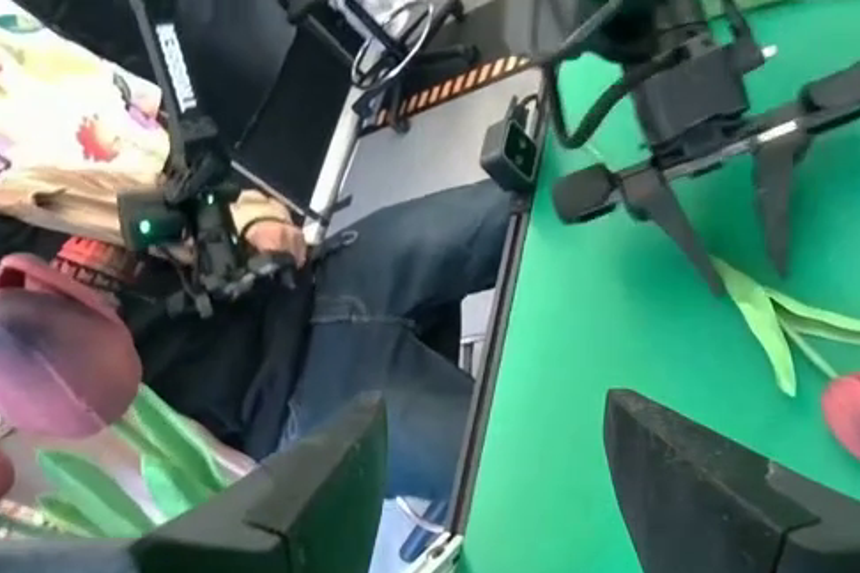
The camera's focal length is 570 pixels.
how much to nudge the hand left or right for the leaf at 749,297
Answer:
right 17.3 cm
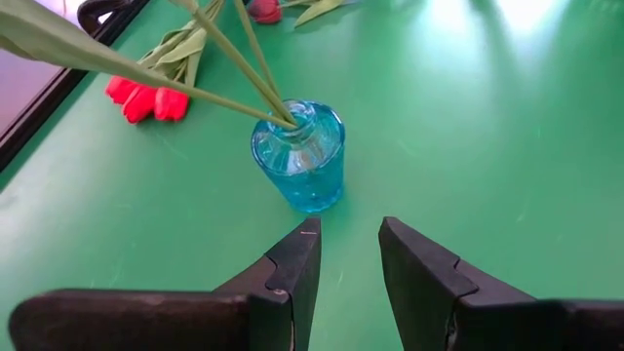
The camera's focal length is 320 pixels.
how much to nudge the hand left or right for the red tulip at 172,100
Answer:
left 17.7 cm
